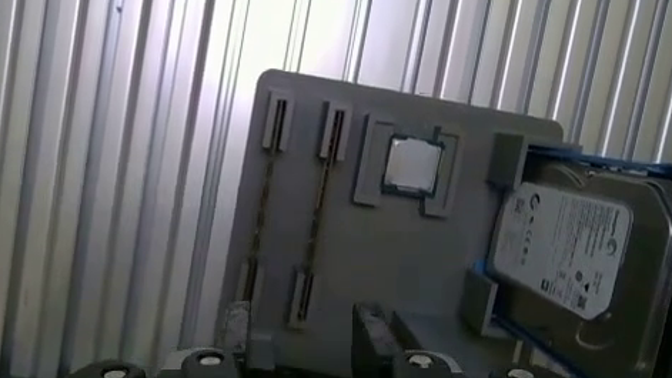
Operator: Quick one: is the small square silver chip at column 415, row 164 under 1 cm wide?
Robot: no
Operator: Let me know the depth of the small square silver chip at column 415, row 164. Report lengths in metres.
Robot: 0.357 m
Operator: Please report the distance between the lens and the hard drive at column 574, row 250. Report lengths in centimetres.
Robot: 28.8 cm
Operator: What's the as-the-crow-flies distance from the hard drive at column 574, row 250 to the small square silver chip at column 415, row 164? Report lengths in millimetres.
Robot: 104 mm
